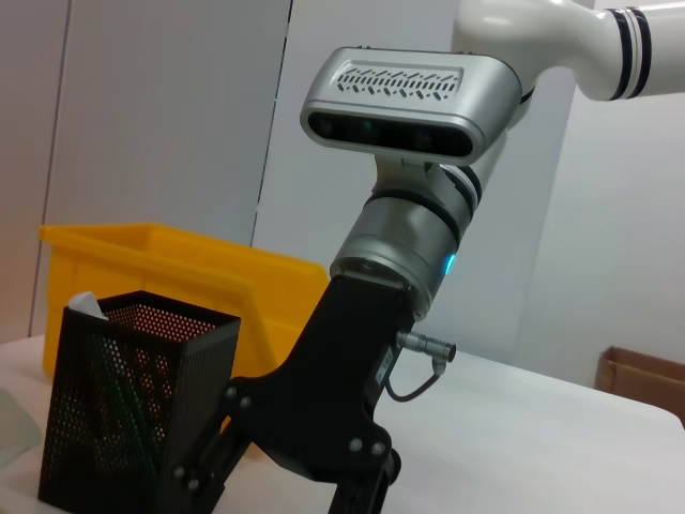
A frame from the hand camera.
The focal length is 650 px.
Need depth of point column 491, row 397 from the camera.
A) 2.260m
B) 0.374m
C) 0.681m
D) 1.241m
C
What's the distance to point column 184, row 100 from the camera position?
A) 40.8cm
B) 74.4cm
B
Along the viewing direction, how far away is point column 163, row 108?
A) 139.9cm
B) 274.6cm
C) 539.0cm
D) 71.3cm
D
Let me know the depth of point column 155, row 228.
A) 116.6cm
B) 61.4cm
B
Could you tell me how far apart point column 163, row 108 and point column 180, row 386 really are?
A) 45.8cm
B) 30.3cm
A
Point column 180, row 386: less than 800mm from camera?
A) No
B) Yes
B
